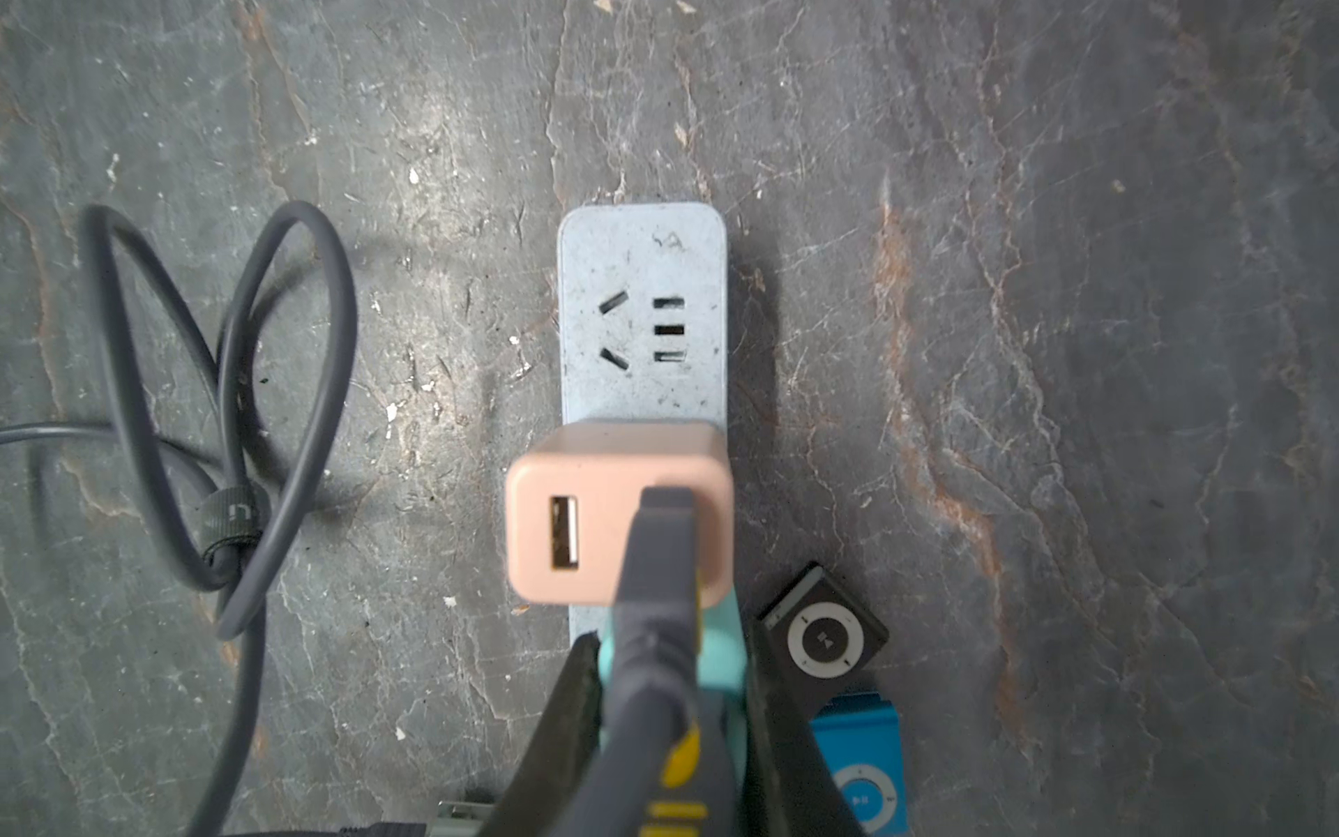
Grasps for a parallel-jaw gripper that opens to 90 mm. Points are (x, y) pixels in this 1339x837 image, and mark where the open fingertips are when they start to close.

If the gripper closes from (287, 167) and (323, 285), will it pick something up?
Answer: Yes

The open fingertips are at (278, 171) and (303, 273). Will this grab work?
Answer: Yes

